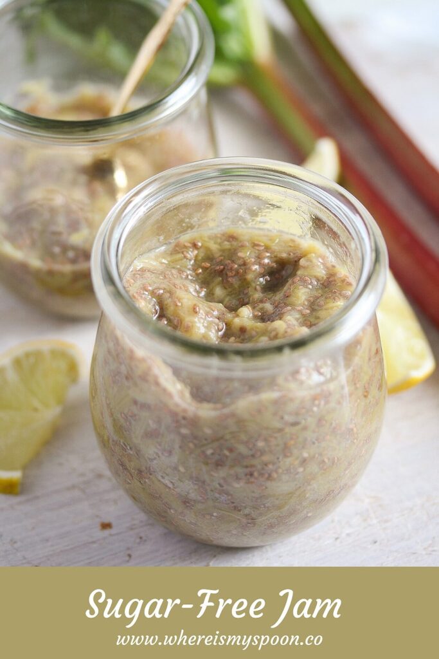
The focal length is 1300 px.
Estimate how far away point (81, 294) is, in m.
0.387
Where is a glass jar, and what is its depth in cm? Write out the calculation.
Pixel: (229, 393)
Endpoints: (235, 544), (240, 159)
Span in the image = sqrt((240 - 235)**2 + (544 - 159)**2) = 385 px
Real span ~ 8.8 cm
Distance from the camera = focal length * real span / span in the image = 1300 * 8.8 / 385 = 29.7 cm
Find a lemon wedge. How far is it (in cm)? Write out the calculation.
Pixel: (391, 305)
Endpoints: (321, 139), (419, 382)
Span in the image = sqrt((419 - 321)**2 + (382 - 139)**2) = 262 px
Real span ~ 7.5 cm
Distance from the camera = focal length * real span / span in the image = 1300 * 7.5 / 262 = 37.2 cm
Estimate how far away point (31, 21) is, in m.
0.413
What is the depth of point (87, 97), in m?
0.425
